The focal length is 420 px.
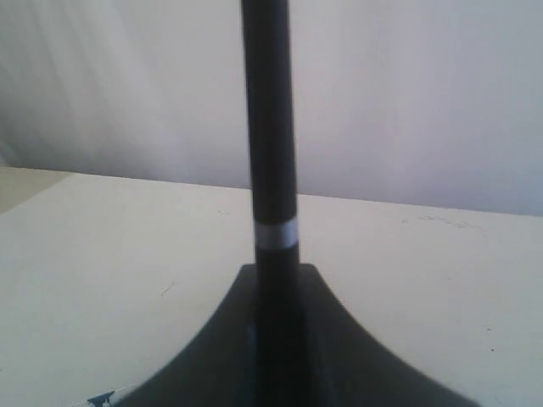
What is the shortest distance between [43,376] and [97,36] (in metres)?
0.700

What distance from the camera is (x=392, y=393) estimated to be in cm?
6.3

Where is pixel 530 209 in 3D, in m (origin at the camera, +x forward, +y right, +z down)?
(0.570, 0.351, 0.032)

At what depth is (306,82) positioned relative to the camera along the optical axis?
667 mm

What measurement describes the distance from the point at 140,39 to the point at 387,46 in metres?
0.510

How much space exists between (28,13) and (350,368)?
1.220m

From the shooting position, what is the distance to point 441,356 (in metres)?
0.382

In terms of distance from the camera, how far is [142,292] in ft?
1.957

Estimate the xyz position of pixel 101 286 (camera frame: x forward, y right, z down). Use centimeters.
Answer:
(64.1, -25.7, 15.3)

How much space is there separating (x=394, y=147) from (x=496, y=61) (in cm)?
18.3

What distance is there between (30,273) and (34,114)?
734 millimetres

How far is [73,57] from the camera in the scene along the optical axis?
3.337ft

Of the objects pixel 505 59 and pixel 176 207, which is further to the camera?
pixel 176 207

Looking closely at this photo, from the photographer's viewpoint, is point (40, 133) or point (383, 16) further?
point (40, 133)

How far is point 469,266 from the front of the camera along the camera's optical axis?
47.1 centimetres

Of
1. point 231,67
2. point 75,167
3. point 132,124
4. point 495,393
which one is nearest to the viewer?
point 495,393

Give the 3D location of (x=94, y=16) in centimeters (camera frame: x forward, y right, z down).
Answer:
(88.7, -36.9, -35.6)

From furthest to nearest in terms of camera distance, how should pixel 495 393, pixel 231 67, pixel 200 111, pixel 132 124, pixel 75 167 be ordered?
1. pixel 75 167
2. pixel 132 124
3. pixel 200 111
4. pixel 231 67
5. pixel 495 393

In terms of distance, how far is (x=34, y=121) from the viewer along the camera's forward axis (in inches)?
51.93

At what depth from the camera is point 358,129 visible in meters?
0.658

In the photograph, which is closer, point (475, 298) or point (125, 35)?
point (475, 298)

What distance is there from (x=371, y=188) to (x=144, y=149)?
598 mm

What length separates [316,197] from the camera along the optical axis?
710 mm
